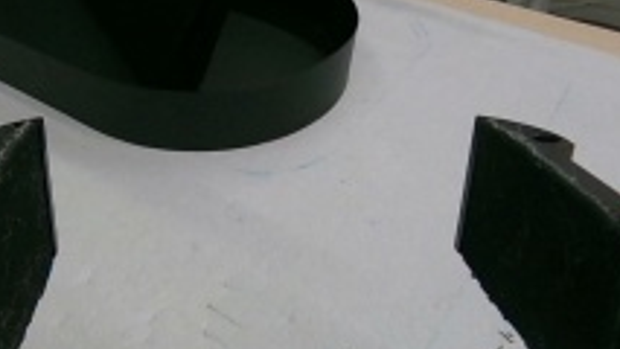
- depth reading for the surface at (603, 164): 28.9 centimeters
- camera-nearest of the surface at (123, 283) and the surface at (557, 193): the surface at (557, 193)
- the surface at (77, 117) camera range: 27.5 centimeters
